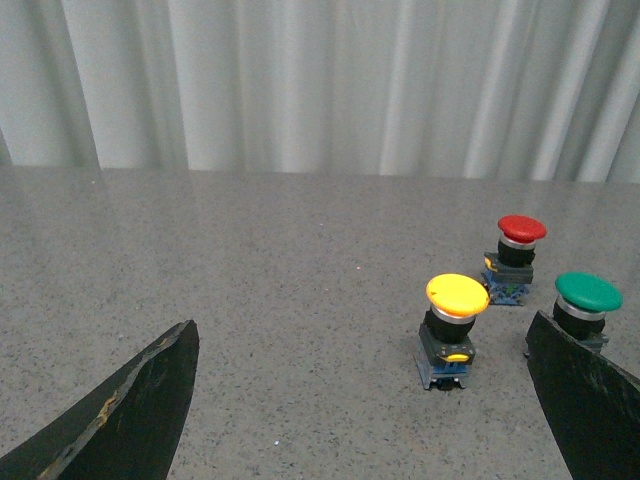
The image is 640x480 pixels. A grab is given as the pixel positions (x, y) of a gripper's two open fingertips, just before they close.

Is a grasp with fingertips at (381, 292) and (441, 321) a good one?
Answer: No

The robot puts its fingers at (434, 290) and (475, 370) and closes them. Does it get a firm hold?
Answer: Yes

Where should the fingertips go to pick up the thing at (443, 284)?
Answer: [[405, 315], [496, 339]]

